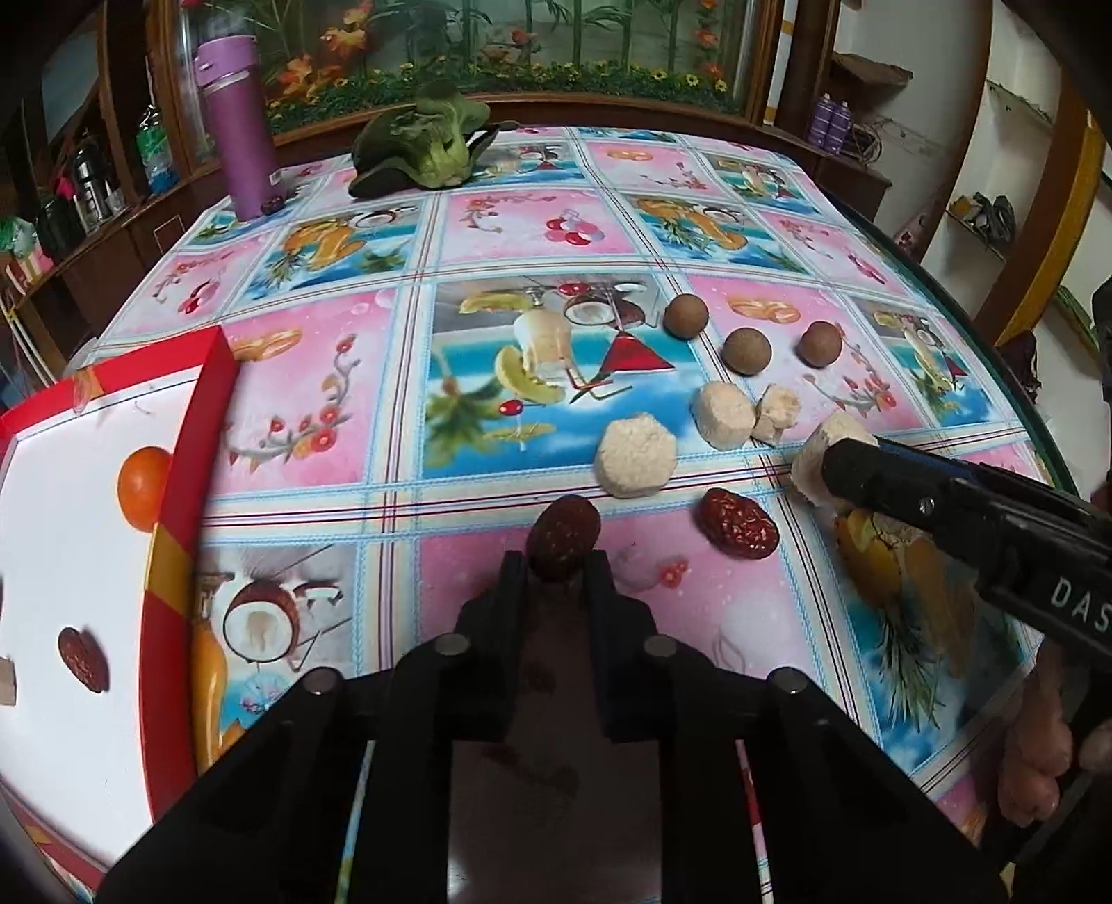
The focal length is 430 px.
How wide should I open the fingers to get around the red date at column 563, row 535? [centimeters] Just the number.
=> 1.8
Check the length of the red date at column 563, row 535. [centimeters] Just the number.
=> 2.7
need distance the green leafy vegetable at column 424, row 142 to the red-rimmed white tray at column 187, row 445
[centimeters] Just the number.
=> 28.5
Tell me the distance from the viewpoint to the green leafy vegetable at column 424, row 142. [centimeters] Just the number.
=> 25.9
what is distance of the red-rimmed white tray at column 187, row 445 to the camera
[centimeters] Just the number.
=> 11.9
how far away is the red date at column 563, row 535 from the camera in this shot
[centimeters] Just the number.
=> 11.9
